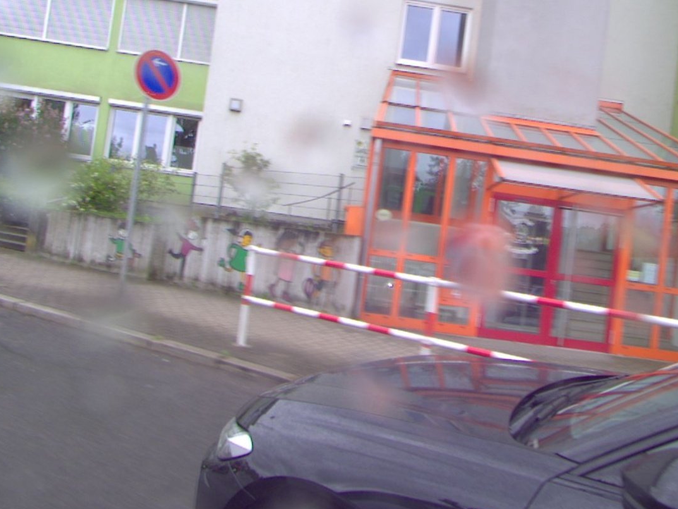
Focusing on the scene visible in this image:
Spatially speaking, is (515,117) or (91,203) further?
(91,203)

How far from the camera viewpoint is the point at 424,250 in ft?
31.4

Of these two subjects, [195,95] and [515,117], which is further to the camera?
[195,95]

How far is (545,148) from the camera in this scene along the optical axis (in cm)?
933

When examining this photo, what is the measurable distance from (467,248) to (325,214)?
17.4 feet

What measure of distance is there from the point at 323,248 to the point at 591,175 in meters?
4.29

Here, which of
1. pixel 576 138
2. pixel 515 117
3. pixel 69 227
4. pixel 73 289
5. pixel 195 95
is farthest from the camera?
pixel 195 95

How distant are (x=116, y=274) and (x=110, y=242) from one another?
576mm

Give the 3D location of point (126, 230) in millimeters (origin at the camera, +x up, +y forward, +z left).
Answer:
(414, 11476, 3645)

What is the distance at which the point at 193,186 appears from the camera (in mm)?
18925

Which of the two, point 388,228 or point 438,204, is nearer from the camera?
point 388,228

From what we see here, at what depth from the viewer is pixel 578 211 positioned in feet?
30.5

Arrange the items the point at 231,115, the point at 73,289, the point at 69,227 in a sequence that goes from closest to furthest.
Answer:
the point at 73,289 < the point at 69,227 < the point at 231,115

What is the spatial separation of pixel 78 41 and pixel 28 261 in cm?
958

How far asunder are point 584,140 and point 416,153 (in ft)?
12.9

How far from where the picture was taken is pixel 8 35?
19416mm

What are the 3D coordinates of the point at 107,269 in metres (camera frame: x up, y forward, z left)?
(-0.24, 11.72, 4.04)

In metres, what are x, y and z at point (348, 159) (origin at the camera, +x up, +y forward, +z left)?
(2.35, 15.92, -0.28)

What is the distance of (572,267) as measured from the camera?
37.2ft

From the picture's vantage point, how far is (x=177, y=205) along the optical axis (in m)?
19.0

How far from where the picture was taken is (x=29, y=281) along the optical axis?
9.80 m

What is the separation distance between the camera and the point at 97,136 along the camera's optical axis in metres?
19.1

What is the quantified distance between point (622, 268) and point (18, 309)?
821 cm
